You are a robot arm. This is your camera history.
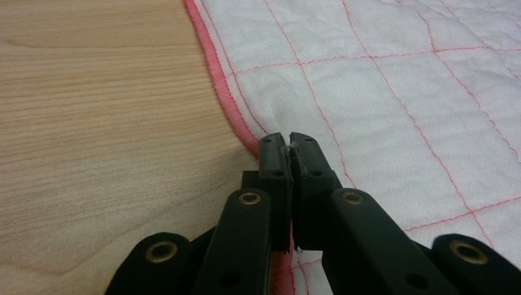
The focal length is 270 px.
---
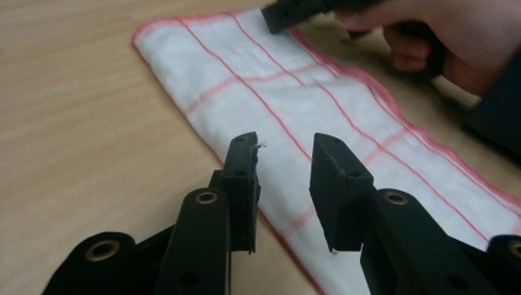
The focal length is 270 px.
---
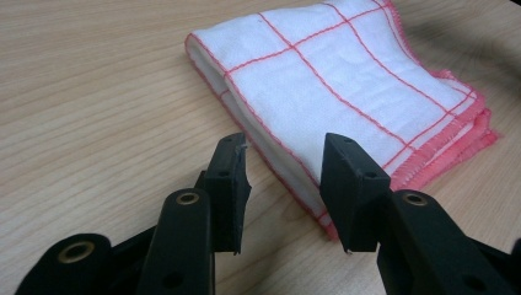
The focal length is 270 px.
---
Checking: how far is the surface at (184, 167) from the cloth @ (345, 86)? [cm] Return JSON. {"estimate_cm": 9.6}
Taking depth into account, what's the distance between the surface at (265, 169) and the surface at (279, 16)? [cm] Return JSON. {"estimate_cm": 9.2}
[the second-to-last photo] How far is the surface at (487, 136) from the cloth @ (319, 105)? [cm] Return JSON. {"estimate_cm": 13.2}
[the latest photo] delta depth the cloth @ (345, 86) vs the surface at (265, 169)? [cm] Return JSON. {"estimate_cm": 2.1}
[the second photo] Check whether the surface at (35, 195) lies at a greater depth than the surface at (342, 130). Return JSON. {"estimate": false}
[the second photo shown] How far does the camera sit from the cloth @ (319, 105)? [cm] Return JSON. {"estimate_cm": 18.7}
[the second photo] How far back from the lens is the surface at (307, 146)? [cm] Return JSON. {"estimate_cm": 16.7}
